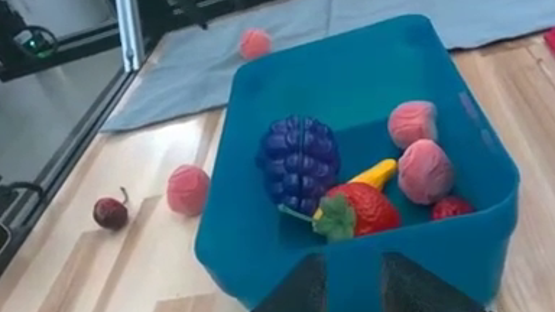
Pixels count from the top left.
Centering the tool tip on the red strawberry seen at (359,210) calls for a sideways translation of 0.5 inches to the right.
To be level with the red strawberry seen at (359,210), the gripper must still advance 4.2 inches.
